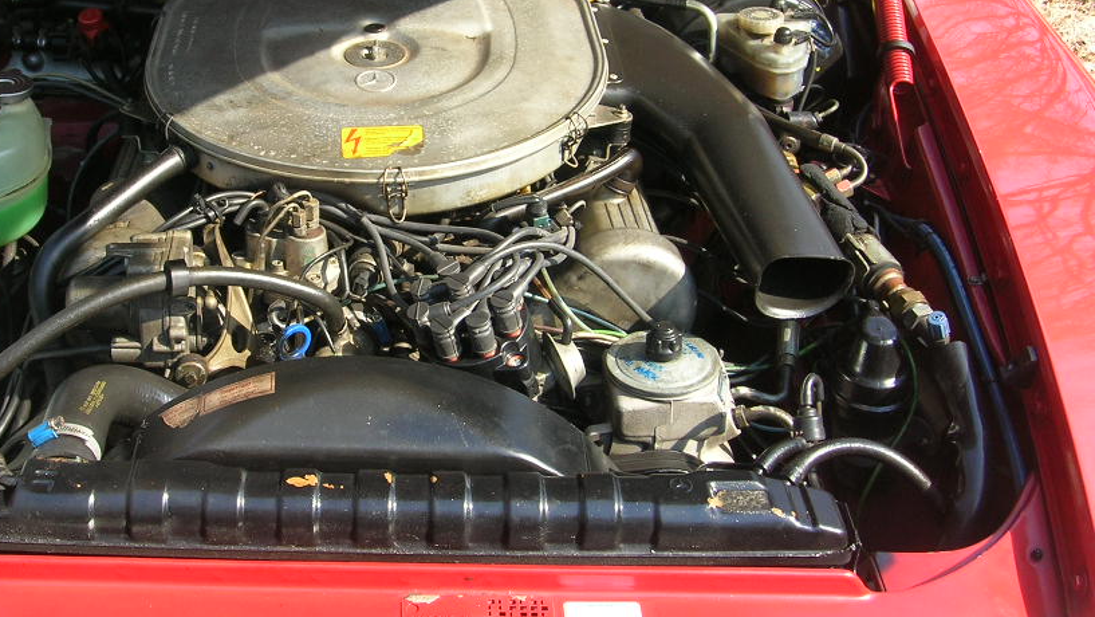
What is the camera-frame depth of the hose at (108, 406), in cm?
105.0
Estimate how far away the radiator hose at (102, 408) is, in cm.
105.0
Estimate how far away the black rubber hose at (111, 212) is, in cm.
126.8
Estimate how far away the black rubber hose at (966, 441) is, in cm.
110.0
